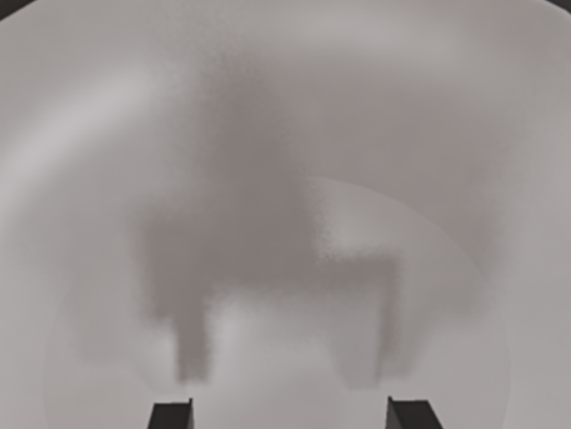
Depth of the plate at pixel (255, 244) from the viewer?
Options: 9.7 cm | 13.5 cm
13.5 cm
Between the spot at pixel (301, 15) and the spot at pixel (285, 263), how much farther out is the latter?
Options: 3.0 cm | 11.1 cm | 5.8 cm
3.0 cm
What is the range offset of the spot at pixel (372, 303) behind the spot at pixel (532, 74)?
Options: 1.8 cm | 2.8 cm
2.8 cm
The plate at pixel (255, 244) and the spot at pixel (11, 5): distance?
Options: 40.3 cm | 8.7 cm | 18.8 cm | 4.1 cm
8.7 cm
